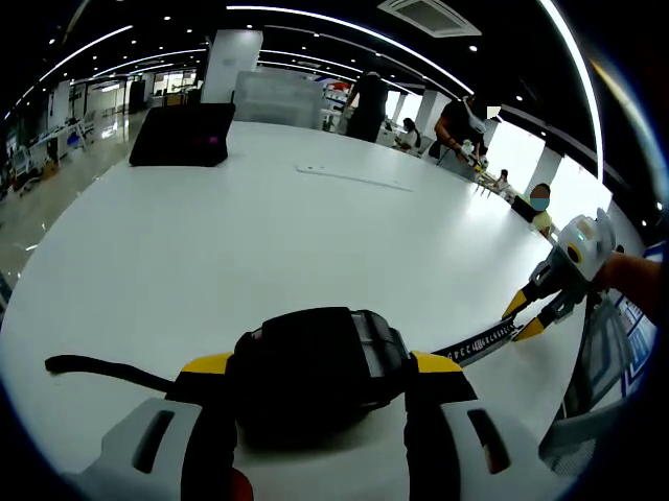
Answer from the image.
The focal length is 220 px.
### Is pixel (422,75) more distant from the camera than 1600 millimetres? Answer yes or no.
Yes

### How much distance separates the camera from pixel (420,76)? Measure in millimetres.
It's 3880 millimetres away.

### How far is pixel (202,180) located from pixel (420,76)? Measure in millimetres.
Around 6176 millimetres, point to point.

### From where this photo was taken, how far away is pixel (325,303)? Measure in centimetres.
20.2 centimetres from the camera.

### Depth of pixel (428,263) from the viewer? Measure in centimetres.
29.5 centimetres from the camera.

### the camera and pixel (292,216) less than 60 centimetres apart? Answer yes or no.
Yes

